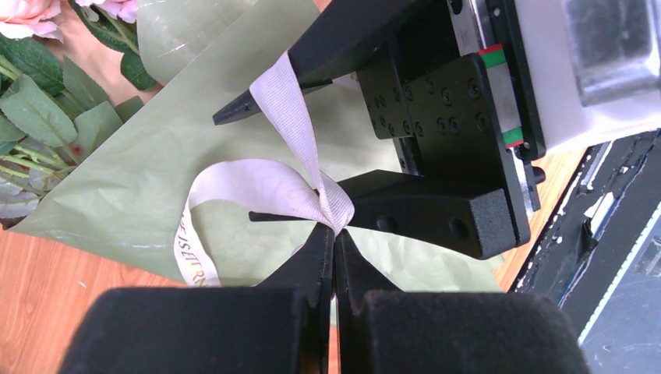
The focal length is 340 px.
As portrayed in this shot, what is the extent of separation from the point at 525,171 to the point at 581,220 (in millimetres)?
333

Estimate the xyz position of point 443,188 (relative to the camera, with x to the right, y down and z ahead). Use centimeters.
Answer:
(3.7, -0.1, 11.6)

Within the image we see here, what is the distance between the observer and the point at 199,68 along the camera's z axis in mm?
177

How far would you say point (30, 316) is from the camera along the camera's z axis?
0.952ft

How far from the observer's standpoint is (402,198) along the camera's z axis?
0.406ft

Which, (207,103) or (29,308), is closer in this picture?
(207,103)

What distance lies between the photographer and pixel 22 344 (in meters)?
0.295

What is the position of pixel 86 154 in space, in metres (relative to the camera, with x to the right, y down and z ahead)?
(-0.165, -0.024, 0.220)

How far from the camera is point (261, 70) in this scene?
188 mm

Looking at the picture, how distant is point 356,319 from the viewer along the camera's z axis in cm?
4.3

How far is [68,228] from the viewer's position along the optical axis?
0.770ft

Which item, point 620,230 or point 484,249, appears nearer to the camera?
point 484,249

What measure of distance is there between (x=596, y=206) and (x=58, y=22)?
0.511 m

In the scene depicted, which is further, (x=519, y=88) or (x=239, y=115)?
(x=239, y=115)

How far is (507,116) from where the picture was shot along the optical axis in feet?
0.322

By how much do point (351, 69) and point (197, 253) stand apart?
0.592 feet

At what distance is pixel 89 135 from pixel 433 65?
0.218m
